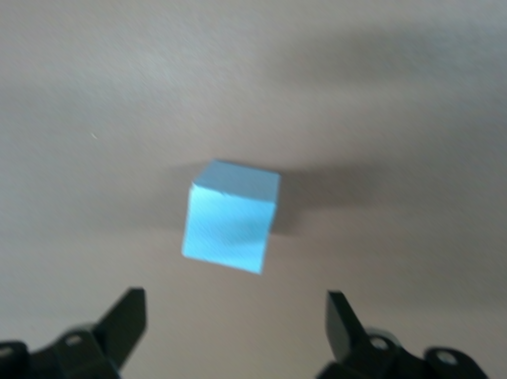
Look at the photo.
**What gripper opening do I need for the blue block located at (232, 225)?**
2.3 in

